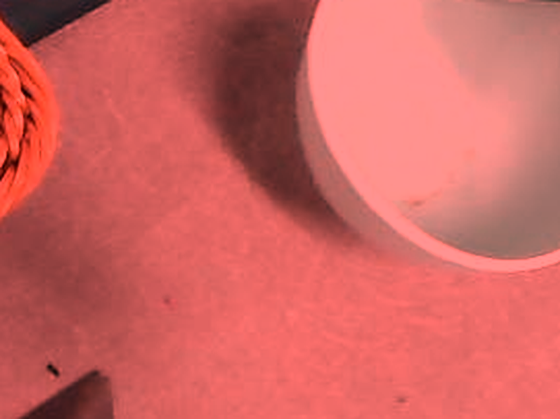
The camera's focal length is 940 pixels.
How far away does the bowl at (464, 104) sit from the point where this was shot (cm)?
About 37.3 centimetres.

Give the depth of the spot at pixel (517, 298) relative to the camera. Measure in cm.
About 37.4 centimetres.

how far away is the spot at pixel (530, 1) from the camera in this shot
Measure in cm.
About 34.0 centimetres.

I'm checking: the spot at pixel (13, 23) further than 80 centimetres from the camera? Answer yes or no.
No.

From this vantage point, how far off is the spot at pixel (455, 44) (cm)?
About 36.4 centimetres.

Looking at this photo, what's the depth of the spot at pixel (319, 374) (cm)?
About 33.9 centimetres.

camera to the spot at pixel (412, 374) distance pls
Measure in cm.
About 35.0 centimetres.

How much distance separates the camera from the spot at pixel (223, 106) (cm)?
About 36.3 centimetres.

